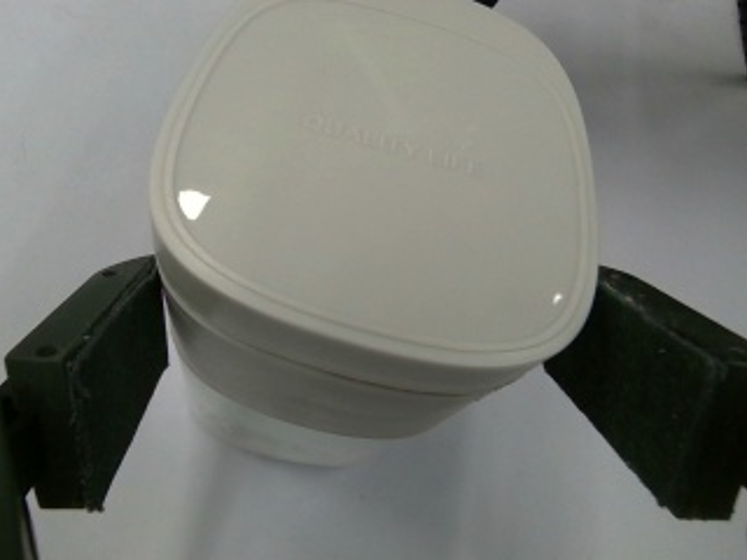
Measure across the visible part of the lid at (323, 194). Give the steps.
Actual size: about 6.9 cm
Opposite edges: (152, 194), (591, 194)
Apparent size = 591 - 152 = 439 px
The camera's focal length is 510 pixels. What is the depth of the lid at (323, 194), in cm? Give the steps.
Distance from the camera = focal length * actual size / apparent size = 510 * 6.9 / 439 = 8.0 cm
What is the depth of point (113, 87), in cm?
23.2
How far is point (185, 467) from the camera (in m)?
0.165
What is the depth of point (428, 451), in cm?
17.9
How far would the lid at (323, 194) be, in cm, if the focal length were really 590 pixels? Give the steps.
Distance from the camera = focal length * actual size / apparent size = 590 * 6.9 / 439 = 9.3 cm
